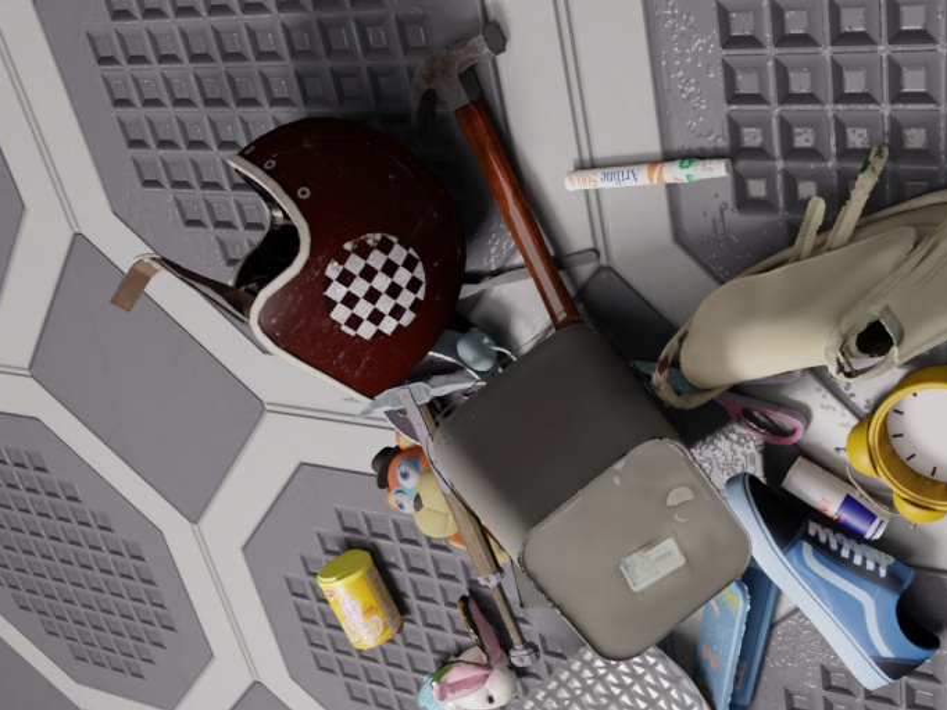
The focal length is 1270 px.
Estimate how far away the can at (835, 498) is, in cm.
110.1
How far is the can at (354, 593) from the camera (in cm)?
149.2
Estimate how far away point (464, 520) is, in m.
1.22
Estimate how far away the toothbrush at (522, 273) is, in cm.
114.1
